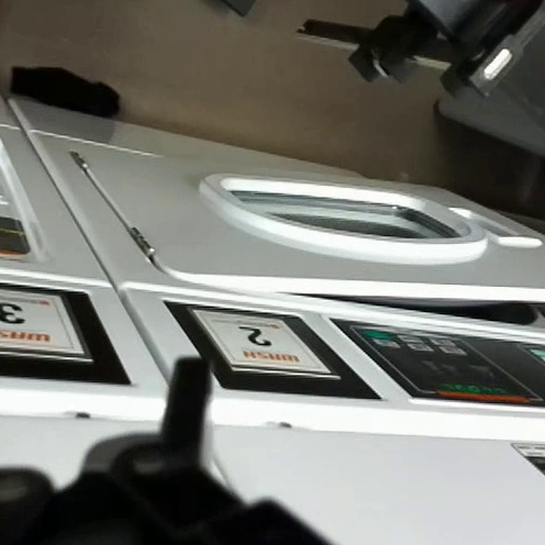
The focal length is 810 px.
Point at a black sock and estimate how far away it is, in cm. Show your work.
Position in the image: (66, 89)
Opposite edges: (11, 76), (119, 102)
Size in the image = √((119 − 11)² + (102 − 76)²) = 111 px
True size ≈ 17.8 cm
Depth = focal length × true size / size in the image = 810 × 17.8 / 111 = 129.9 cm
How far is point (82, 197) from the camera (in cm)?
82.9
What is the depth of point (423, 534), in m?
0.399
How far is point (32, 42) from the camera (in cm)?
131.0
